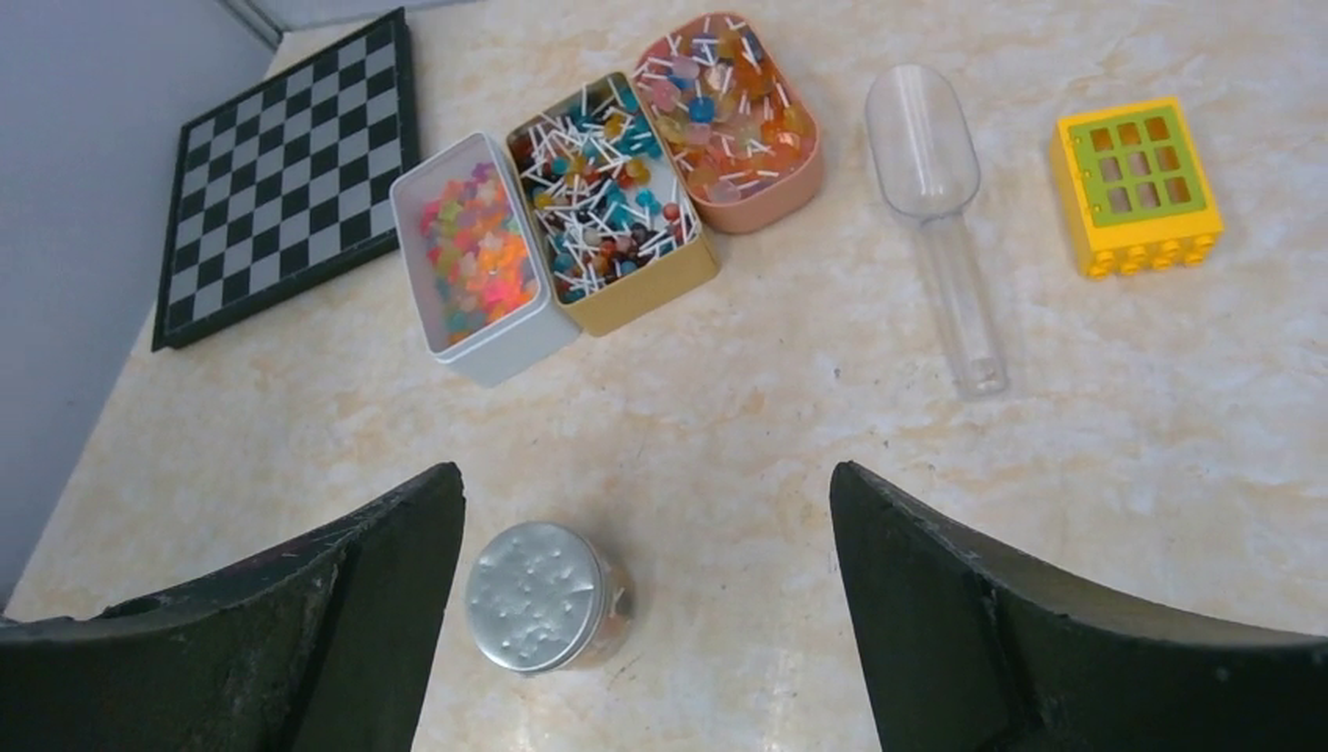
- I'm curious how wide the silver lid is. Answer in centimetres.
- 8.3 centimeters.
